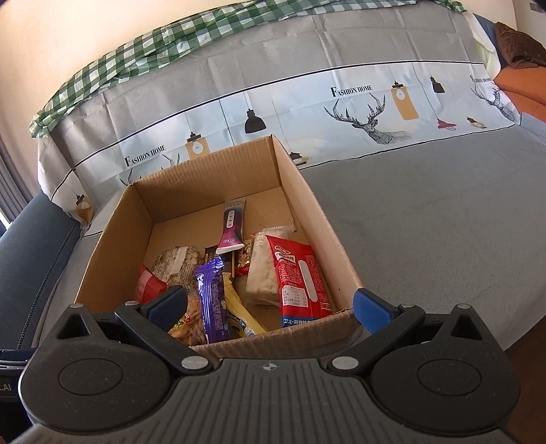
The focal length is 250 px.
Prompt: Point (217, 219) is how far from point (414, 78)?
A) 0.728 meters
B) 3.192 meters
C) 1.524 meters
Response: A

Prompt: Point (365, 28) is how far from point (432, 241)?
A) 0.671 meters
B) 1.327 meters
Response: A

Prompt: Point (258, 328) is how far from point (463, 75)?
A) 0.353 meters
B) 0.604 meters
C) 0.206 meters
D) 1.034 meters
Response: D

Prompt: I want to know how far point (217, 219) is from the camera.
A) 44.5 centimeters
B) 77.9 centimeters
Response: A

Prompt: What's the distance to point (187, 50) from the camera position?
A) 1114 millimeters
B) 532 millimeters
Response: B

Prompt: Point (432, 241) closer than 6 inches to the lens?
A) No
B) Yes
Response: A

